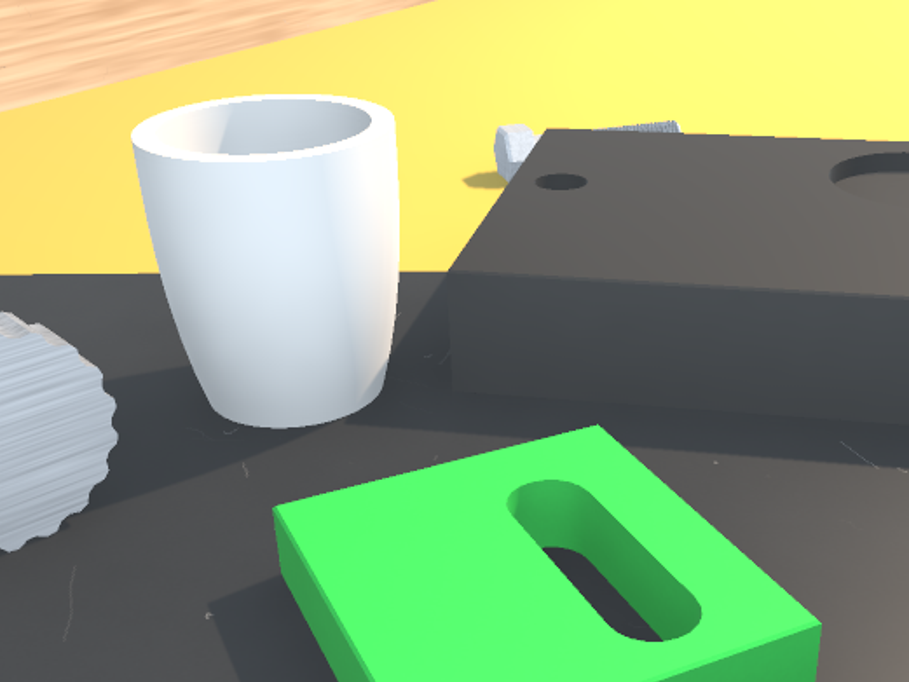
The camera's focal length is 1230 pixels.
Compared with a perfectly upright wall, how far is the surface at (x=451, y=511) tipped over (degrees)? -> 90°
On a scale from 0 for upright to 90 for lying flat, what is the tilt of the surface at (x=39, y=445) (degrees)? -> 0°
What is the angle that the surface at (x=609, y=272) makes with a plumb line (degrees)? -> 88°
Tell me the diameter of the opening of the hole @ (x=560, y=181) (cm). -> 1.3 centimeters
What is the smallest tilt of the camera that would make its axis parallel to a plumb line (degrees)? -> 66°
